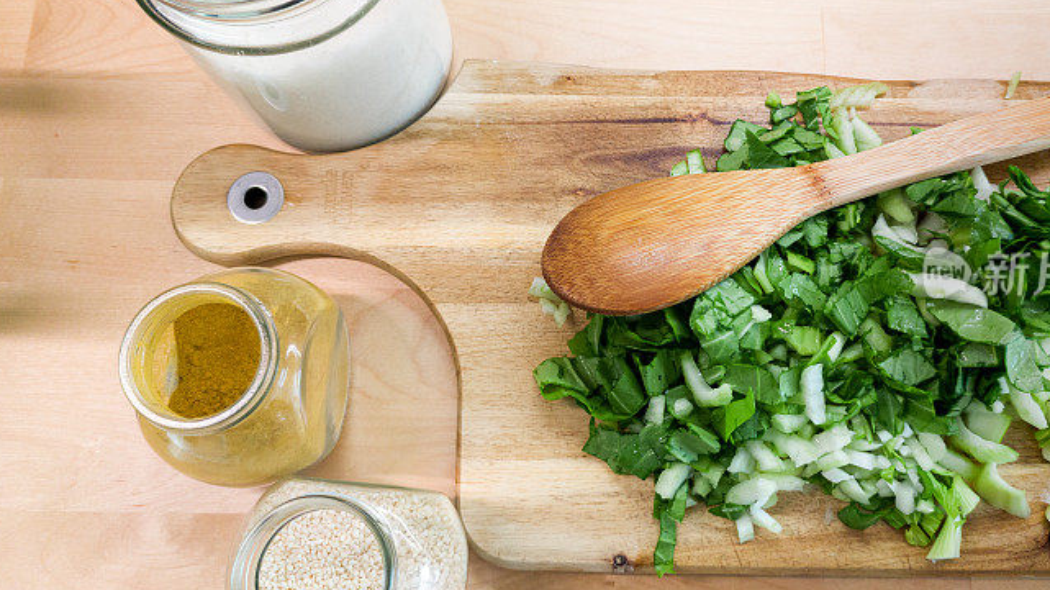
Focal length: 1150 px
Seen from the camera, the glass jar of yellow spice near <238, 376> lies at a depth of 41.8 cm.
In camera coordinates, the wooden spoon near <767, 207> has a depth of 45.3 cm.
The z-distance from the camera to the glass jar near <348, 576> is 42.1 cm.
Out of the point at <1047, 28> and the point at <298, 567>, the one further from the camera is the point at <1047, 28>.
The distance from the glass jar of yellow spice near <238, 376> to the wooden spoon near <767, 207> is 21.0 cm.
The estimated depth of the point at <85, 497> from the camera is 48.4 cm.
